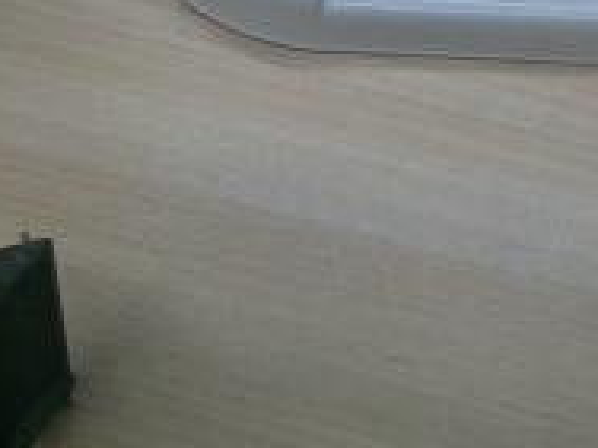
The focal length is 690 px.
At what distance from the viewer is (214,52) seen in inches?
4.90

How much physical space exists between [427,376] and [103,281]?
1.97 inches

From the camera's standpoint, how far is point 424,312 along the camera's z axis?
10.1 centimetres

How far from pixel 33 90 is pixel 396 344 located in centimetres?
7.6

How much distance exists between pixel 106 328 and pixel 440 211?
0.175 ft

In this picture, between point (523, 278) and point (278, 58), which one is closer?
point (523, 278)

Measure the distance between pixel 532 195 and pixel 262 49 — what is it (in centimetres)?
5.4

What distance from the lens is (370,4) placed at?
115 mm

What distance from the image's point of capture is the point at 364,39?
4.71 inches

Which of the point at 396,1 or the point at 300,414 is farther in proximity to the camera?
the point at 396,1

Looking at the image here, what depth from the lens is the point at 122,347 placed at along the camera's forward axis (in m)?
0.10

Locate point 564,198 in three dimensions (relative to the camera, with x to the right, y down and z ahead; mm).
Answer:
(42, -4, 108)

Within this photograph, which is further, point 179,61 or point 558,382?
point 179,61

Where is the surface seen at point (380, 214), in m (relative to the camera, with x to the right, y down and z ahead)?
(0.013, -0.002, 0.108)

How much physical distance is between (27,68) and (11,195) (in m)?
0.03

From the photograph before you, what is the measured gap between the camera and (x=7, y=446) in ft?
0.23

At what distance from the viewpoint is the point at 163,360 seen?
3.91 inches

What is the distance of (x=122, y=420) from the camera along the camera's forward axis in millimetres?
96

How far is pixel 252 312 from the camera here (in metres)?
0.10

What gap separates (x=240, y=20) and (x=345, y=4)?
0.064 ft

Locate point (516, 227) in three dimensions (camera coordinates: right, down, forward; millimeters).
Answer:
(34, 0, 106)
